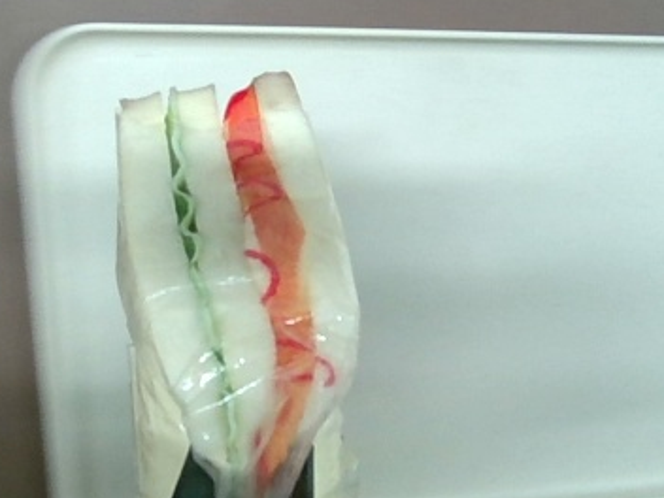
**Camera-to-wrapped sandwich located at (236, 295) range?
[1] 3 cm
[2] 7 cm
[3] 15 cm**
3

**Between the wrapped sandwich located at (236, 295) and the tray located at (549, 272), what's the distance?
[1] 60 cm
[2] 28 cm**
2

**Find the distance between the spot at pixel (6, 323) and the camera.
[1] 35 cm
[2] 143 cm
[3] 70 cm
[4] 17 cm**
1

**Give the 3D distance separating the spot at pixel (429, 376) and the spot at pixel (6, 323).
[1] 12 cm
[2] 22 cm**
2

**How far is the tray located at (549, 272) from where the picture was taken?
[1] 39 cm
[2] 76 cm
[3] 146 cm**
1

